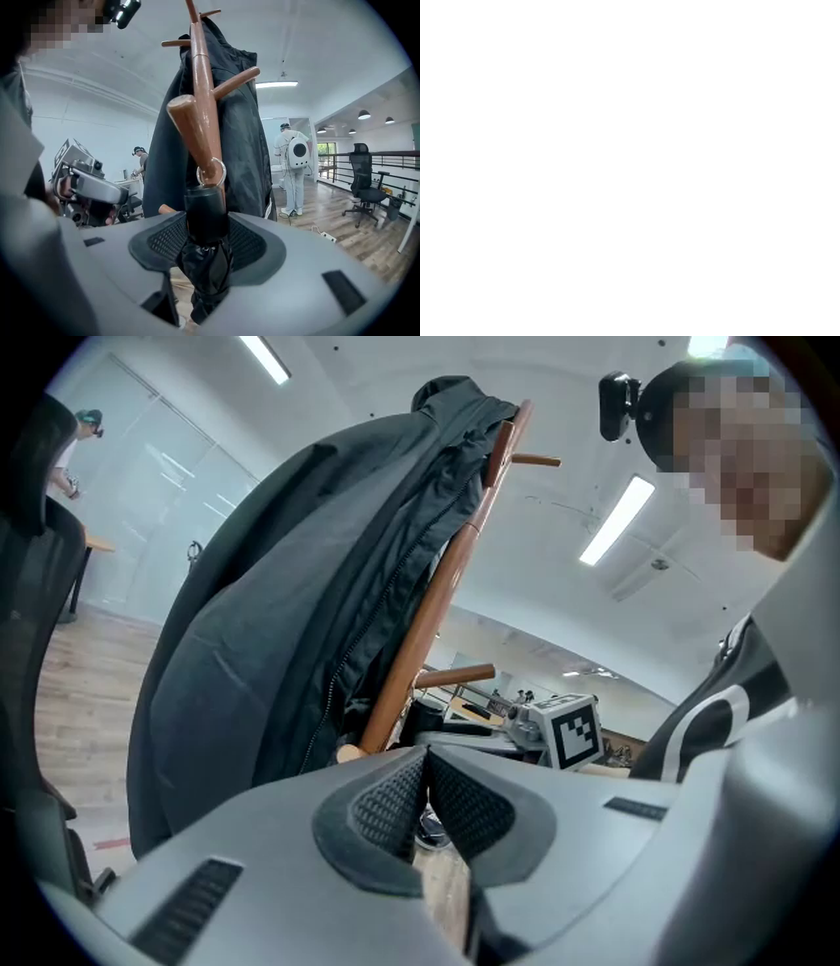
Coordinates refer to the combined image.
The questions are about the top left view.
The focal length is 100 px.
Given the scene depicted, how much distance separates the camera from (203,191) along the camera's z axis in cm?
9.1

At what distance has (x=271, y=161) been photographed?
3.118m

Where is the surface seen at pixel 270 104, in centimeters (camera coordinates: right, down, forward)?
(227.1, -227.5, 300.5)

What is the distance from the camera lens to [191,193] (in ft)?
0.307

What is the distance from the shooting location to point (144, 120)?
2734mm

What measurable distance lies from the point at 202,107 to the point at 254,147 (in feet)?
0.316

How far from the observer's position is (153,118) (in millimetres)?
3056

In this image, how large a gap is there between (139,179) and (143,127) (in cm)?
176.0

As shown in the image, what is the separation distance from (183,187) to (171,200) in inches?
1.62

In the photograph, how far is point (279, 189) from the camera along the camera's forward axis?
262.9cm

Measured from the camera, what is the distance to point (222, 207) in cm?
9.5

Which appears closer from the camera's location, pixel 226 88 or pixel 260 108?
pixel 226 88

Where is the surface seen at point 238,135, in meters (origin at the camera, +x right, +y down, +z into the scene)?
(0.040, -0.043, 0.136)

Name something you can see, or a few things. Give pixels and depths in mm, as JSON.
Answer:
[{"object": "umbrella", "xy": [207, 219], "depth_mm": 89}, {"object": "low peg", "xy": [196, 138], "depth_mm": 69}]

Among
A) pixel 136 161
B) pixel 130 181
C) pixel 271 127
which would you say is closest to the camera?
pixel 130 181

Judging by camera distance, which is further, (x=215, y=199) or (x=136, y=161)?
(x=136, y=161)

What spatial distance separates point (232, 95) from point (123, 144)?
3100 millimetres

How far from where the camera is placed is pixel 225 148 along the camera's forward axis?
0.136 metres
